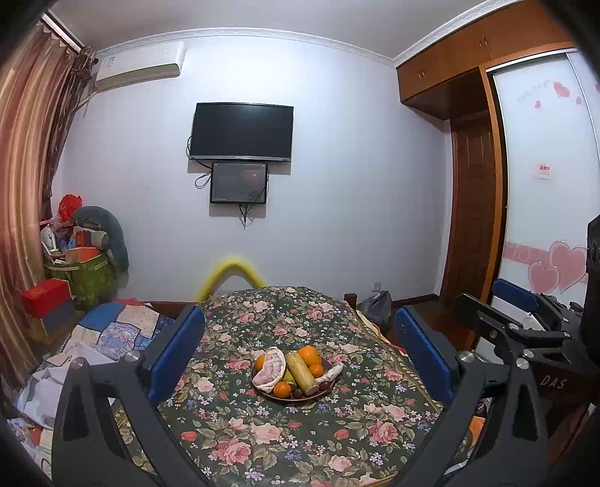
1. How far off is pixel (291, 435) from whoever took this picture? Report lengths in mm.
295 millimetres
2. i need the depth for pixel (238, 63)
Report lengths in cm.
139.8 centimetres
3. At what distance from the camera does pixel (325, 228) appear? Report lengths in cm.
180.7 centimetres
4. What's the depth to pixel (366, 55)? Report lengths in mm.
1618 millimetres
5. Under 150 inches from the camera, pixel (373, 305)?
yes
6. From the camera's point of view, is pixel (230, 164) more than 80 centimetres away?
yes
